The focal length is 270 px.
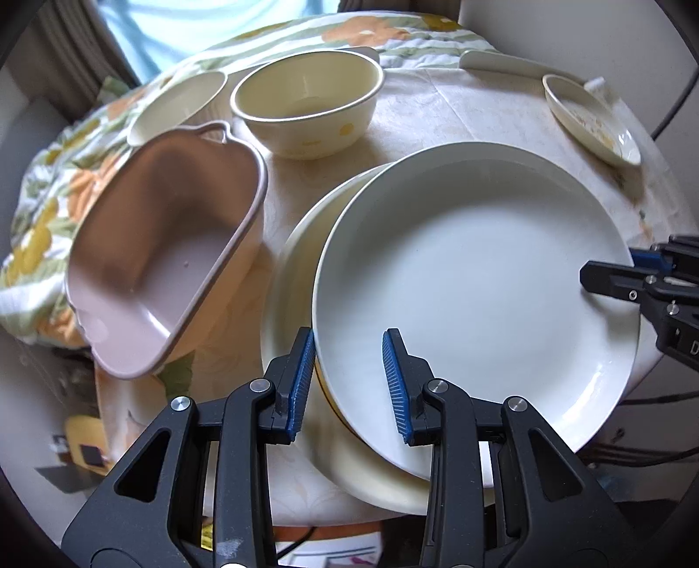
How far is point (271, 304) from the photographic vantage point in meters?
0.122

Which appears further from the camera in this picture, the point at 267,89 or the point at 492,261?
the point at 267,89

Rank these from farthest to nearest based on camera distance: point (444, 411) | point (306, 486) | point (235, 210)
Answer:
point (235, 210)
point (306, 486)
point (444, 411)

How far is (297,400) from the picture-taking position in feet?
0.248

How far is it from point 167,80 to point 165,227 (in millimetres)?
886

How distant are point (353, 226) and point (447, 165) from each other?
6.7 centimetres

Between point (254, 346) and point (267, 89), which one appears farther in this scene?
point (267, 89)

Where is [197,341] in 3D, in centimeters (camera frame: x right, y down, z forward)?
(-7.7, 3.7, 11.7)

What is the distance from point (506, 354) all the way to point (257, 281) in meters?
0.150

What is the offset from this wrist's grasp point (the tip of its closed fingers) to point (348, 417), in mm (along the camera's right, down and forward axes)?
(0, 23, -37)

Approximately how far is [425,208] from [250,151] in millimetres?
100

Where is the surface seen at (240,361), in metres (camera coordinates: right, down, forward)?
(-0.066, 0.056, 0.145)

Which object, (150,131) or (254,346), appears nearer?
(254,346)

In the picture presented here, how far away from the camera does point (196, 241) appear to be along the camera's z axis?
0.178 meters

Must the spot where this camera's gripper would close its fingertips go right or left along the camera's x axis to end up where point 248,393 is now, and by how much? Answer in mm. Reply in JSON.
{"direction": "left", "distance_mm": 31}

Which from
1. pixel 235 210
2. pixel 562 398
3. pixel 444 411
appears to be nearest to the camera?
pixel 444 411

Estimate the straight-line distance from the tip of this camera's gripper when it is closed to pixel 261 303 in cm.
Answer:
6.2

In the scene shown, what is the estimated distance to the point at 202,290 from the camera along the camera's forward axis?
97 millimetres

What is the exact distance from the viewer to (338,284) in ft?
0.405

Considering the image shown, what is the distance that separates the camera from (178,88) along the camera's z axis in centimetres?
19.3

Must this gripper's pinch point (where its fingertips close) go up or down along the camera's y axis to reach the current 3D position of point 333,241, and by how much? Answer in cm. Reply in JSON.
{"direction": "up", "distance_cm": 4.7}

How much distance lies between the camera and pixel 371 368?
11.4 cm

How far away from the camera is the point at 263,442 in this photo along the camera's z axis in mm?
62

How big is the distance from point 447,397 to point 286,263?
94 millimetres

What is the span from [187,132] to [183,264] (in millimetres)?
96

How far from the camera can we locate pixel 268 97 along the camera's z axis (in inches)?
7.22

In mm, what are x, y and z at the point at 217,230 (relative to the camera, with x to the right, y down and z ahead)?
(-97, -27, 179)
